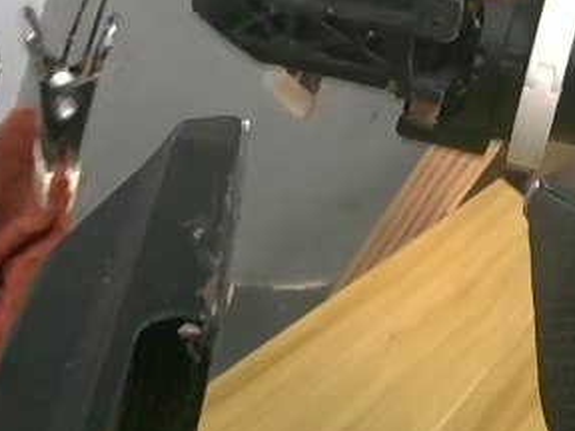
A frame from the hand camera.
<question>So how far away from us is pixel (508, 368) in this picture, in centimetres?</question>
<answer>Close to 45.4 centimetres.</answer>
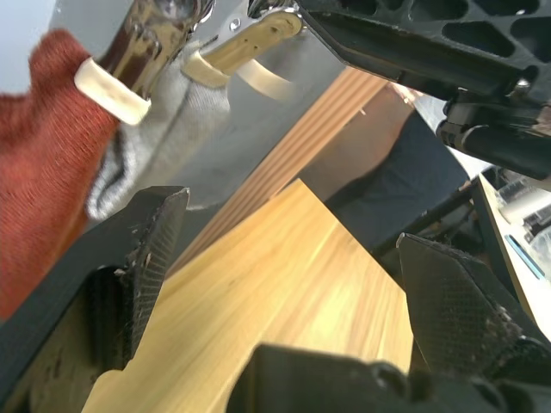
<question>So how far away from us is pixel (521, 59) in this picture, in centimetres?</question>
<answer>Close to 7.8 centimetres.</answer>
